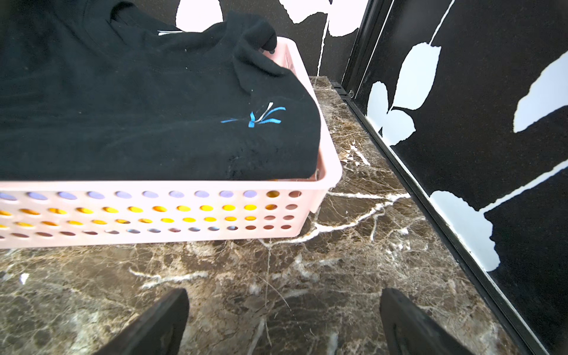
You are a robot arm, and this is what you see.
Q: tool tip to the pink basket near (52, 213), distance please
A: approx. 14.9 cm
